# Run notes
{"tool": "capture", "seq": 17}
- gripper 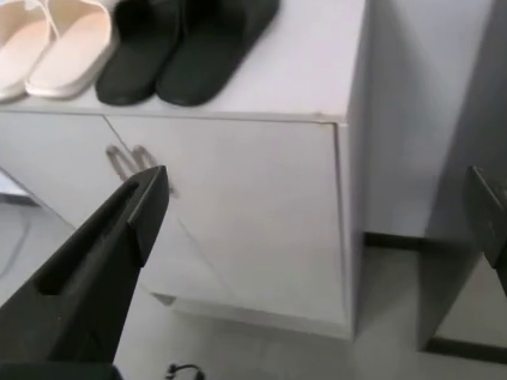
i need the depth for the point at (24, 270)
~1165 mm
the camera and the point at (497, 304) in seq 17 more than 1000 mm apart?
no
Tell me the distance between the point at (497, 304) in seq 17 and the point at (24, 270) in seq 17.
~1186 mm
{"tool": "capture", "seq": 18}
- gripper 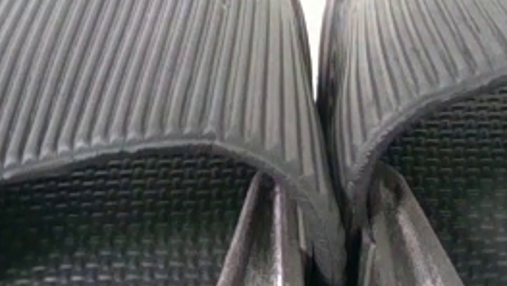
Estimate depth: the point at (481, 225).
~127 mm
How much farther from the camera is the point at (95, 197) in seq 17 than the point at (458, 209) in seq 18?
463 mm
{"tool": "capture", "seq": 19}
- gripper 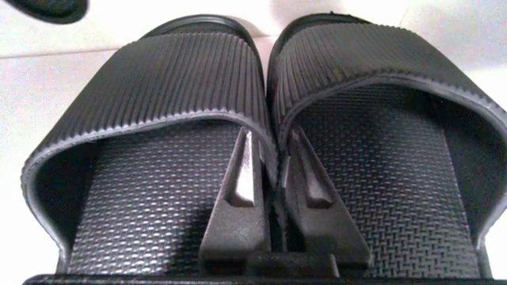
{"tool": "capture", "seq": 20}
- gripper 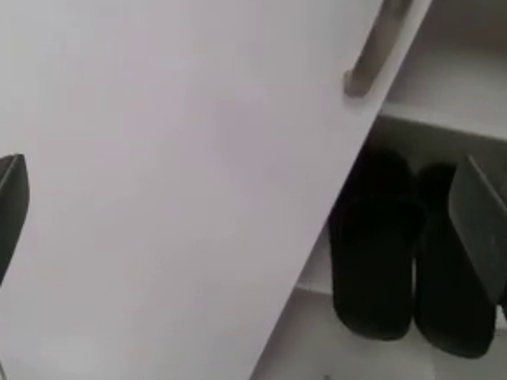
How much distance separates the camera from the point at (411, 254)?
~476 mm
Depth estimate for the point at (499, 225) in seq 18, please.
~127 mm
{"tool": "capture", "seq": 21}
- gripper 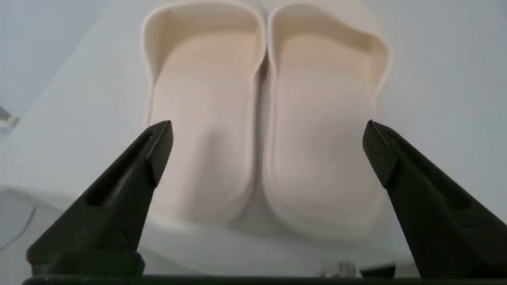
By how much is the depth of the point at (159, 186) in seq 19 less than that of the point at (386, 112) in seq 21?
91 mm
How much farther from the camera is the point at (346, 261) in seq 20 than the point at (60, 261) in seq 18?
337 mm
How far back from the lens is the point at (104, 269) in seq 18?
~126 mm
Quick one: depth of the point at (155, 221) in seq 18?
~134 mm
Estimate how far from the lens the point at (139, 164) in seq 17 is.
~481 mm
